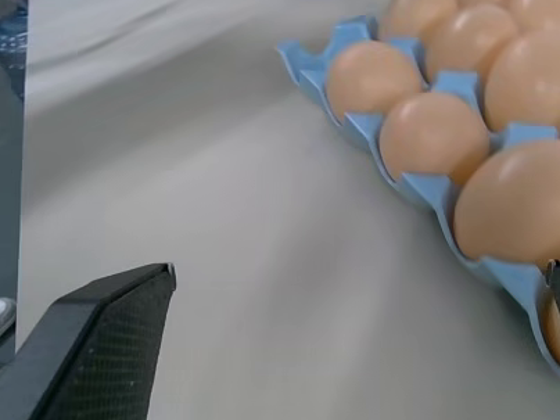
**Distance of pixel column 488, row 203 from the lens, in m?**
0.170 m

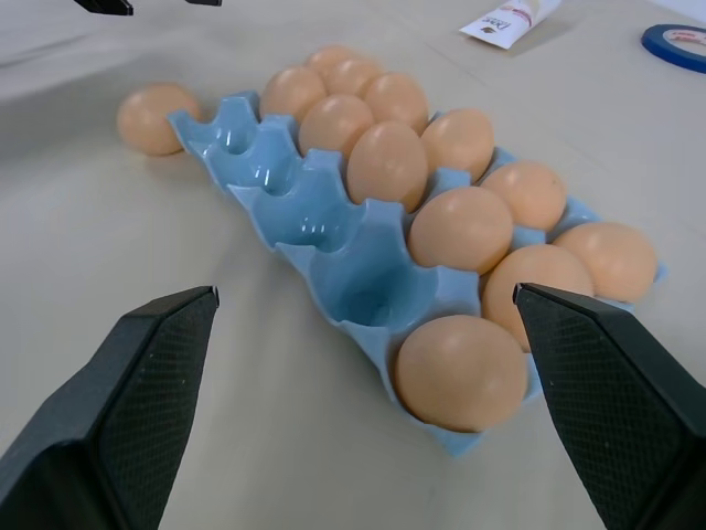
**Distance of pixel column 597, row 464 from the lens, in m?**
0.072 m

